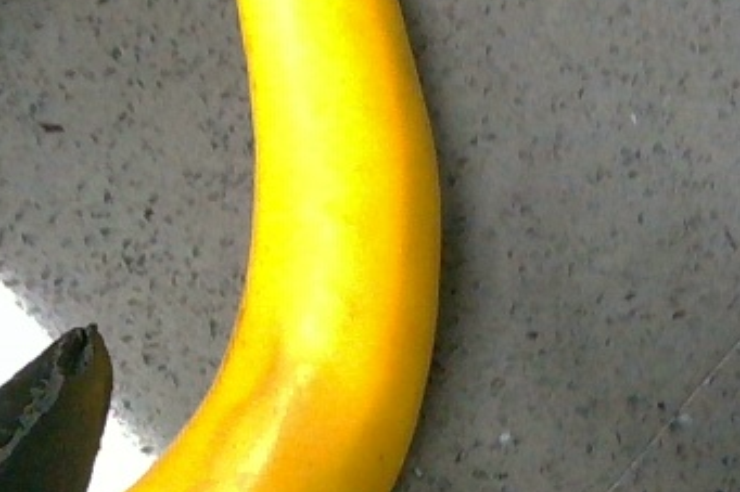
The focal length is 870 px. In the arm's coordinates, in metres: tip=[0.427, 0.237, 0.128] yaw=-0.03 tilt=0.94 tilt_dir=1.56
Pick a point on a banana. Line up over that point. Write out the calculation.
Banana: at (330, 274)
Spot straight below the gripper: (414, 415)
Offset right in the image ≈ -0.016 m
Offset up in the image ≈ 0.024 m
Image right, in the arm's axes = (cos(yaw), sin(yaw)) = (cos(-0.03), sin(-0.03)) = (1.000, -0.030)
Image up, in the arm's axes = (-sin(yaw), cos(yaw)) = (0.030, 1.000)
Move = offset right × image right + offset up × image up = -0.016 × (1.000, -0.030) + 0.024 × (0.030, 1.000) = (-0.015, 0.024) m
Goal = tip + move = (0.427, 0.237) + (-0.015, 0.024) = (0.412, 0.261) m
Length of the move = √((-0.015)² + 0.024²) = 0.028 m
Already lined up (within 0.02 m)? 0.028 ≥ 0.02, so no
